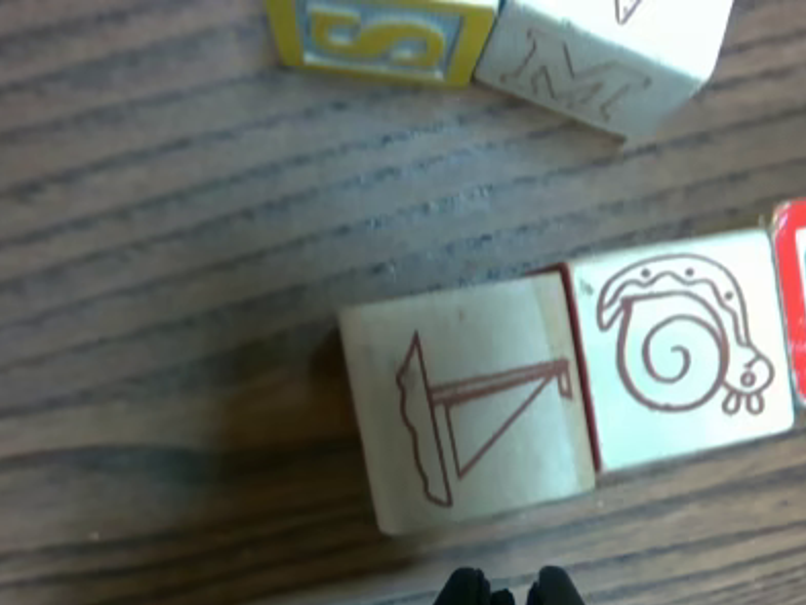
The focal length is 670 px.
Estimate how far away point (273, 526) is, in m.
0.112
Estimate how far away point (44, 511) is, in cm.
10.4
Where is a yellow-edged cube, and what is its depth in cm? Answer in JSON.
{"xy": [384, 39], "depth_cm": 9.6}
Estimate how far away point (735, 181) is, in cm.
12.5
